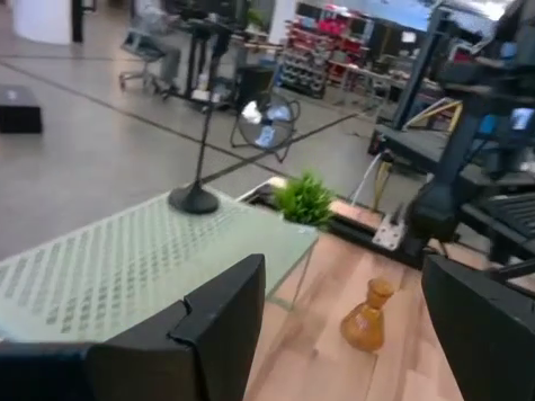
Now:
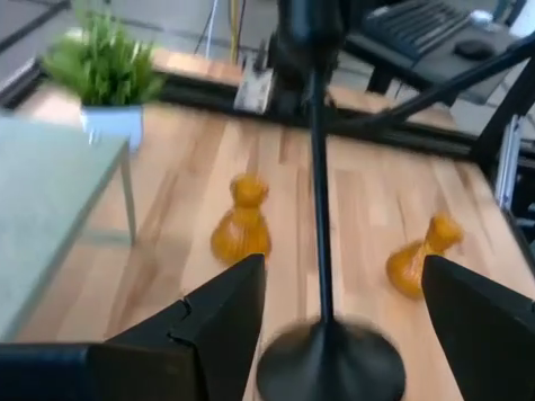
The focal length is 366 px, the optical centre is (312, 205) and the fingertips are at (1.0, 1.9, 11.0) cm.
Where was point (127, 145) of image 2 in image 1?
[315, 242]
